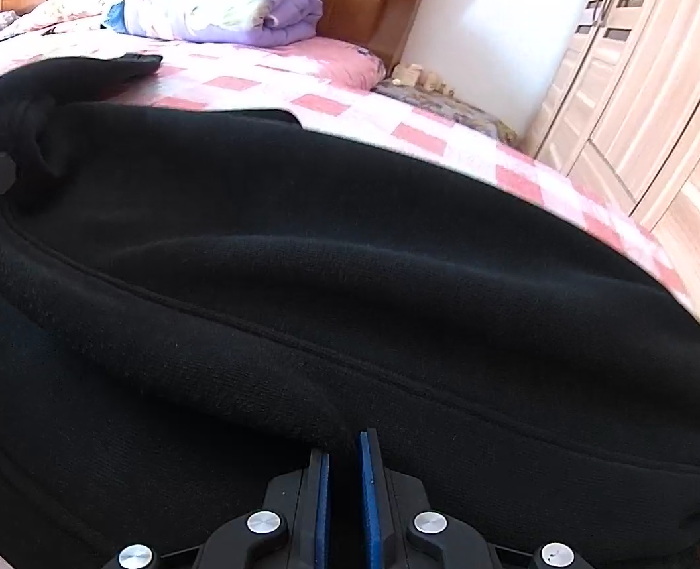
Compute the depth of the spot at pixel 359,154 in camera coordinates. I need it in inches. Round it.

8in

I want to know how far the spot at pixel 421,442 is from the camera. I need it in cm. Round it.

12cm

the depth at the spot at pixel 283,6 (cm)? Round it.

106cm

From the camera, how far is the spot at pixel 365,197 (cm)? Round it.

20cm

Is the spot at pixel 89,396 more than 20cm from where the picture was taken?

No

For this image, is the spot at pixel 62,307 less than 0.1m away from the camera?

No

